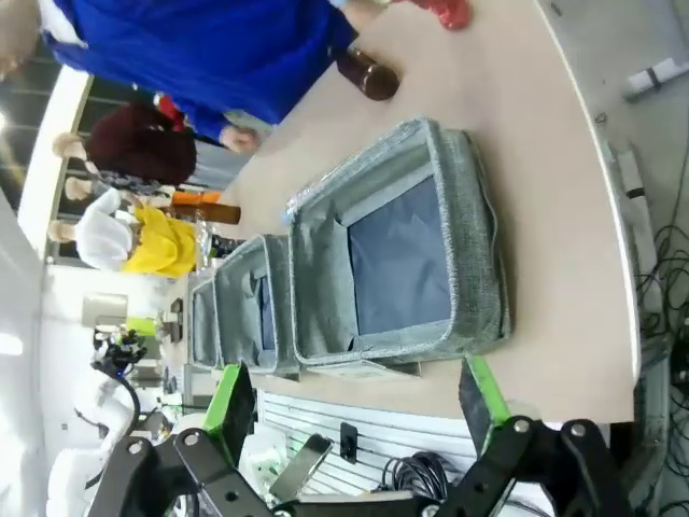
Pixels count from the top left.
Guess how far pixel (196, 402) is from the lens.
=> 2287 millimeters
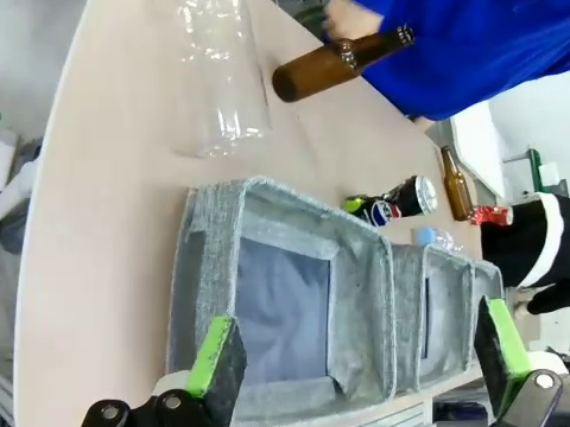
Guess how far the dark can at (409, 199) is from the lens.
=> 566 millimeters
